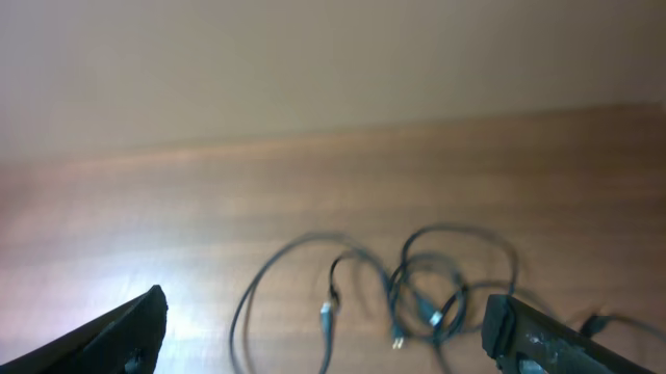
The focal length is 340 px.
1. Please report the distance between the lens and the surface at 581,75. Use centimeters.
~57.9 centimeters
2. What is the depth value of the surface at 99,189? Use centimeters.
~69.1 centimeters
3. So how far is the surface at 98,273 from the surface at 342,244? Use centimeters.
~42.4 centimeters
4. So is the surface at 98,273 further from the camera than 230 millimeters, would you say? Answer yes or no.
yes
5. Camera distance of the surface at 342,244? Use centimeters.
~54.5 centimeters
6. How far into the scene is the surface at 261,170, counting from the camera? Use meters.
~0.658 meters
